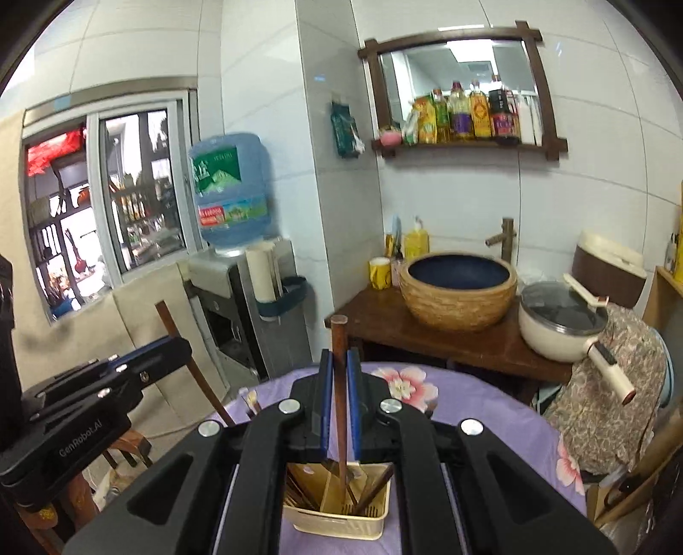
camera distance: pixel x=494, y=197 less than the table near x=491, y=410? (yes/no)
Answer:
No.
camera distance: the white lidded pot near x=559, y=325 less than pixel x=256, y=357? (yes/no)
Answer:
Yes.
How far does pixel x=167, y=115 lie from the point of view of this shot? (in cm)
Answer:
70.6 centimeters.
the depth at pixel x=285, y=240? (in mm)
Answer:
912 millimeters.
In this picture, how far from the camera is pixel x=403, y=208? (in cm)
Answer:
104.2 centimeters.
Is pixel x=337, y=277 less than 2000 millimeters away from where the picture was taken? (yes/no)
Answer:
Yes.
